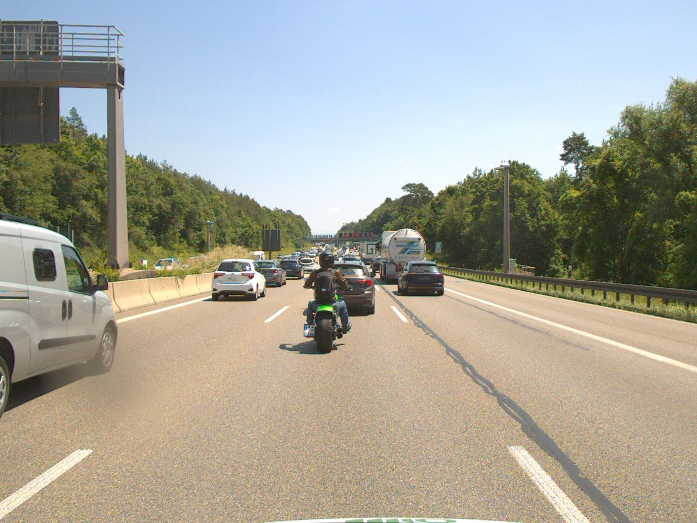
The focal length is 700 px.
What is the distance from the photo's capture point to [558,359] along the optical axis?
435 inches

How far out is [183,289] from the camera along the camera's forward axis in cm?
2786

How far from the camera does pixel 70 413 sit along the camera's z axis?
705cm

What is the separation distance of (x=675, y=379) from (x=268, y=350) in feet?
20.5

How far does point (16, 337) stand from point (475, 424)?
4446 millimetres

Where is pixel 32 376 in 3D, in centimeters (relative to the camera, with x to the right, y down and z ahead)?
(-330, 115, 743)

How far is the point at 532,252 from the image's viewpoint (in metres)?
78.6

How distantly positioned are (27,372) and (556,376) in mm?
6442

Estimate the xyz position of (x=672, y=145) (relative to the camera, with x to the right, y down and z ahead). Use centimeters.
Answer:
(2010, -685, 4320)

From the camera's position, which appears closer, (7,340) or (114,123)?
(7,340)

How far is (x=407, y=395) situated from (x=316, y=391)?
3.54ft

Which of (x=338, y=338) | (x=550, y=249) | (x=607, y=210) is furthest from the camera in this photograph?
(x=550, y=249)

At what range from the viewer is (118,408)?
741 cm

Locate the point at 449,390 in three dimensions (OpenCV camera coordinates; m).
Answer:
(1.20, 1.47, 8.35)

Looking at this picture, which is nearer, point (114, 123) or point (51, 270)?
point (51, 270)

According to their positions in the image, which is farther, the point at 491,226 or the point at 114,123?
the point at 491,226

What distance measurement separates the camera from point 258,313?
20208mm

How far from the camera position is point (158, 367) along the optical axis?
1001cm

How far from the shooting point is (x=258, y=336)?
14.2 meters

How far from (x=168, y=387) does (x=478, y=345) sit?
20.5ft

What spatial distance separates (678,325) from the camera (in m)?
17.2

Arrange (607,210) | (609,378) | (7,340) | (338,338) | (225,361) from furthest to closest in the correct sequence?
(607,210), (338,338), (225,361), (609,378), (7,340)

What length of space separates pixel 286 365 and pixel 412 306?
13.5m
